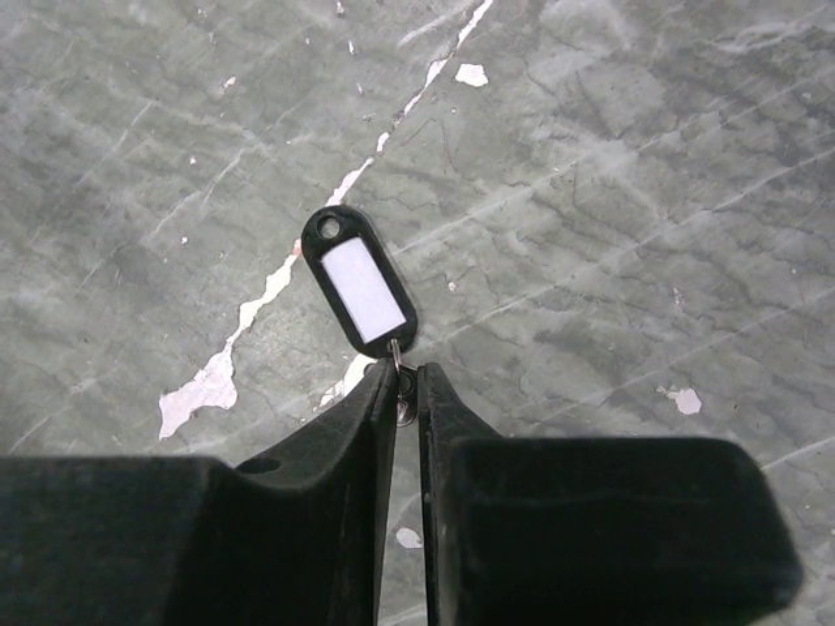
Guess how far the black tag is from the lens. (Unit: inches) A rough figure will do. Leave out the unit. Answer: 6
